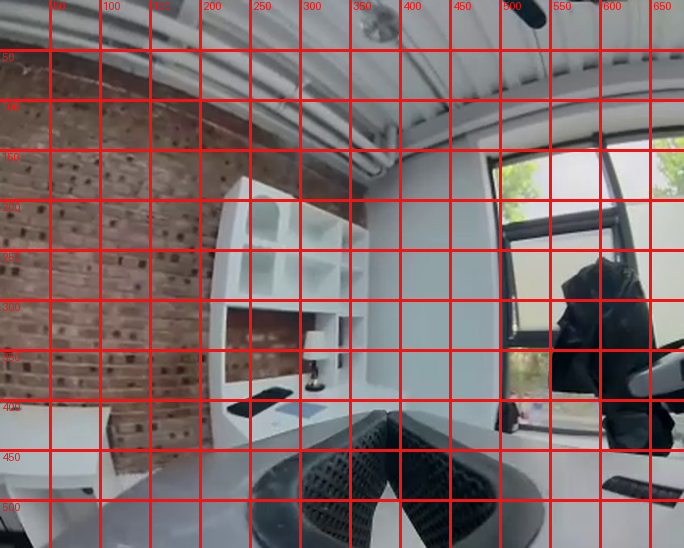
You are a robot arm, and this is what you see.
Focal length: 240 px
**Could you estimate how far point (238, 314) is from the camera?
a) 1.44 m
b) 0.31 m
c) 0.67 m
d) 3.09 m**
a

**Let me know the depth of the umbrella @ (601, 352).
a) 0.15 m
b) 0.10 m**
a

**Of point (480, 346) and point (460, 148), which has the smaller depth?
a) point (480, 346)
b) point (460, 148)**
a

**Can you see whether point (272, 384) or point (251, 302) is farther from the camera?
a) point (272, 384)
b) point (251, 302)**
a

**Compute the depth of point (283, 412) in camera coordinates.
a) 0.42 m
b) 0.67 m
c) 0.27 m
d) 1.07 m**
d

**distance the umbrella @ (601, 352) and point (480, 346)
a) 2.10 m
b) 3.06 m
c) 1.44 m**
c

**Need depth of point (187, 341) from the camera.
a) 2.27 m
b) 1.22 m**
b

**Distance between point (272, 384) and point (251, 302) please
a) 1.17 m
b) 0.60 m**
b

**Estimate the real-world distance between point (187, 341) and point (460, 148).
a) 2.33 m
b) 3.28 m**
a

